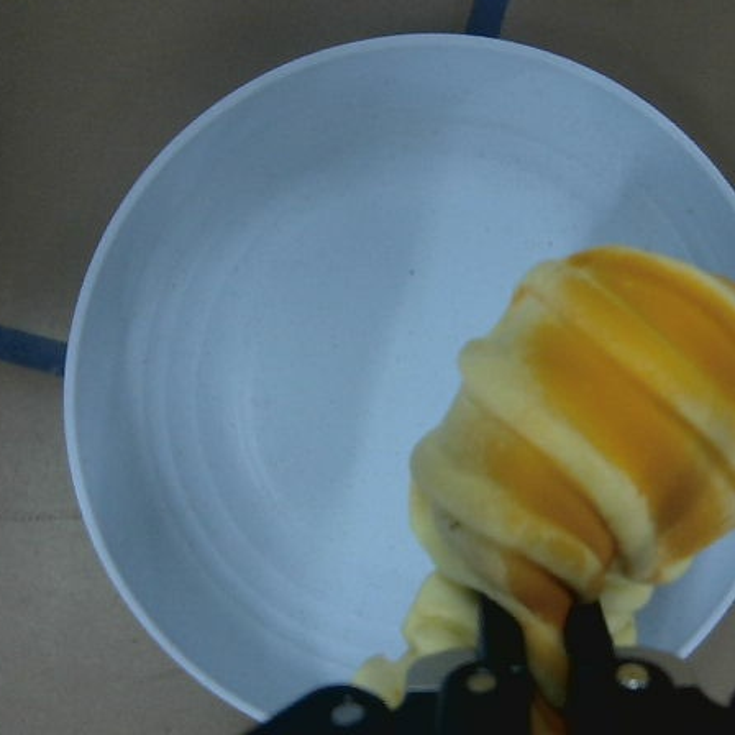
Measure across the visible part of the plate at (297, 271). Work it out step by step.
True span: about 18.7 cm
Opposite edges: (97, 550), (644, 102)
Span in the image = sqrt((644 - 97)^2 + (550 - 102)^2) = 707 px
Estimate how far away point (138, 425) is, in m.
0.212
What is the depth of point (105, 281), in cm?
19.8
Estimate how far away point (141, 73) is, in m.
0.222
